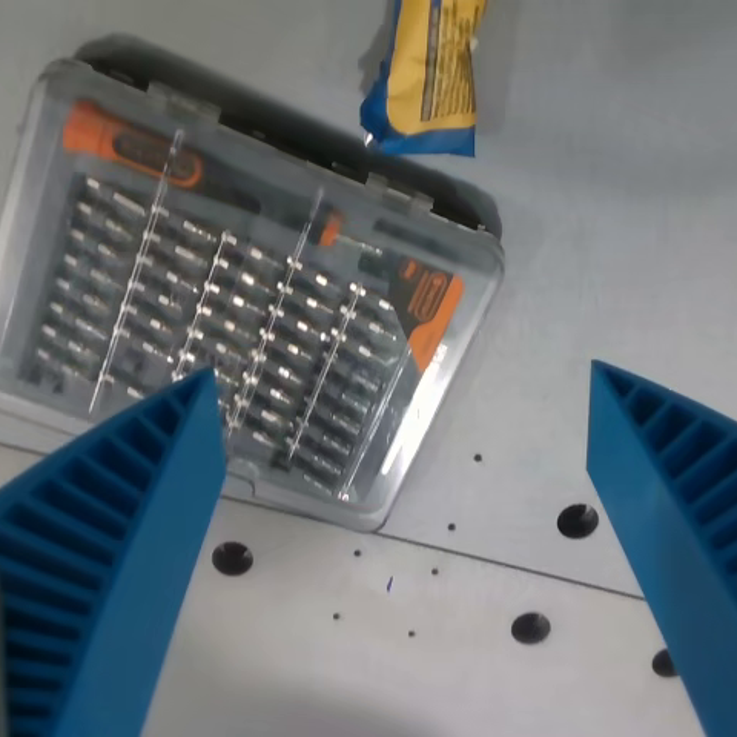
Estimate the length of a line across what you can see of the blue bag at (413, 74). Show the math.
True size ~ 3.1 cm
Edge pixels: (379, 72), (473, 80)
Size in the image = sqrt((473 - 379)**2 + (80 - 72)**2) = 94 px
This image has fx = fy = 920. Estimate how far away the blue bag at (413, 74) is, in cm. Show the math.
Depth = focal length * true size / size in the image = 920 * 3.1 / 94 = 30.3 cm
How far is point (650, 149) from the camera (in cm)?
34.0
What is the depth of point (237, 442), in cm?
36.5
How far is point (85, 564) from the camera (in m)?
0.105
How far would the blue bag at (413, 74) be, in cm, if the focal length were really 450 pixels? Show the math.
Depth = focal length * true size / size in the image = 450 * 3.1 / 94 = 14.8 cm
